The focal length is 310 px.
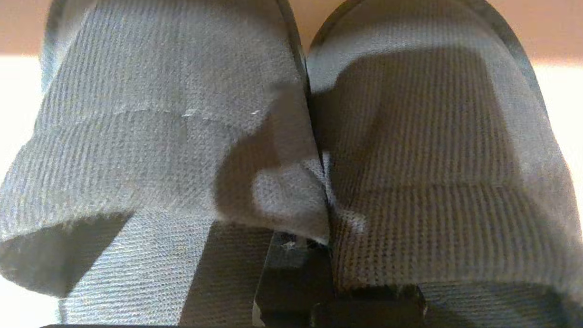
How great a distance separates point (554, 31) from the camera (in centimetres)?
14.8

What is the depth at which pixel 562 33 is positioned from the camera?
148mm

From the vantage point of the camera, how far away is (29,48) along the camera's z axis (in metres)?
0.164

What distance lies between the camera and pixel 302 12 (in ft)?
0.509
